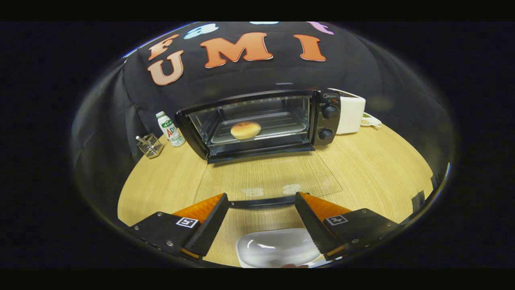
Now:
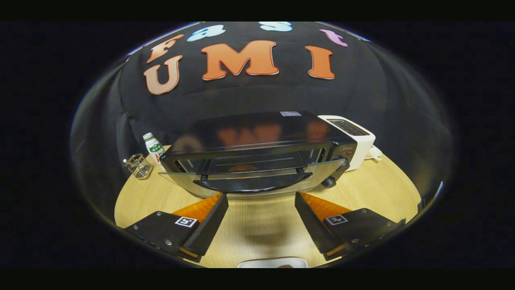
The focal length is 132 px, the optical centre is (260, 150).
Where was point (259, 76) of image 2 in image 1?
[256, 61]
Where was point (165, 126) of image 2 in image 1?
[174, 111]
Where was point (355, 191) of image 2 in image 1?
[358, 151]
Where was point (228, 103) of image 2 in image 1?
[231, 86]
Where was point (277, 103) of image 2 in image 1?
[275, 83]
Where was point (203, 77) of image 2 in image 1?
[206, 66]
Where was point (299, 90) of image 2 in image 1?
[295, 71]
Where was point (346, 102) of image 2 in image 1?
[341, 80]
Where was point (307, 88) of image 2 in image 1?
[302, 69]
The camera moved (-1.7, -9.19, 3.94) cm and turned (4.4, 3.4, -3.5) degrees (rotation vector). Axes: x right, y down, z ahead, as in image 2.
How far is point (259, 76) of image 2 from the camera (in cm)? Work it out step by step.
Match in image 1: (256, 61)
Lens distortion: too large to triangulate
Depth ≈ 54.0 cm
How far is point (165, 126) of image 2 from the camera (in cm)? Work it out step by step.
Match in image 1: (174, 111)
Lens distortion: too large to triangulate
Depth ≈ 68.1 cm
